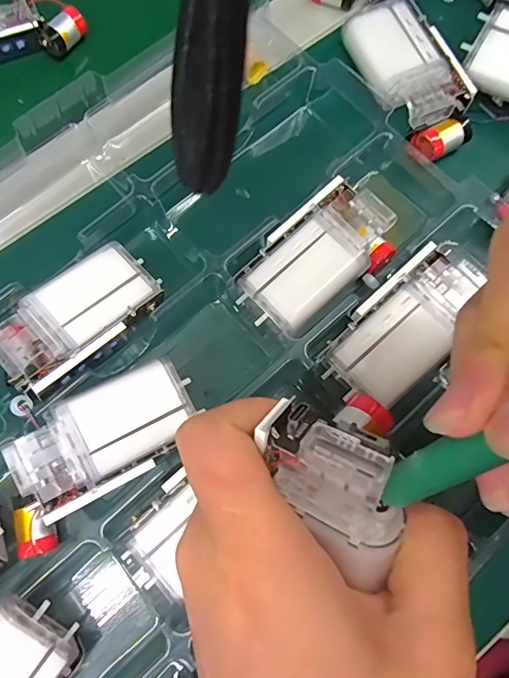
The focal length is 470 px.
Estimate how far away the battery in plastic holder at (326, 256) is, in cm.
23.6
